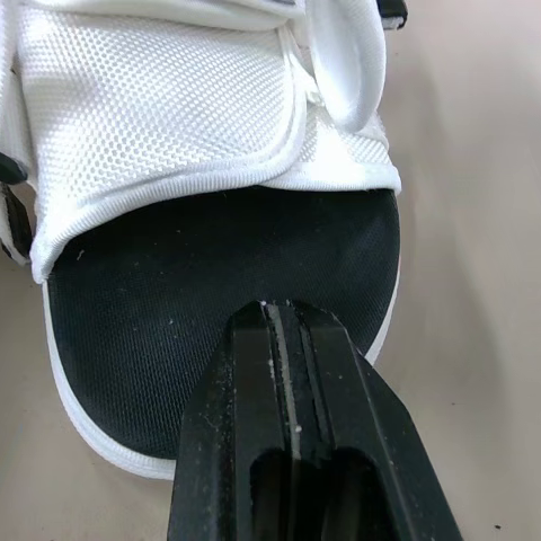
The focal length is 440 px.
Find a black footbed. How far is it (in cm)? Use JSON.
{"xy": [144, 287], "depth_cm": 10.2}
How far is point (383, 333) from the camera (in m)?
0.116
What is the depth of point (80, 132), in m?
0.095
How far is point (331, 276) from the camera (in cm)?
11.4
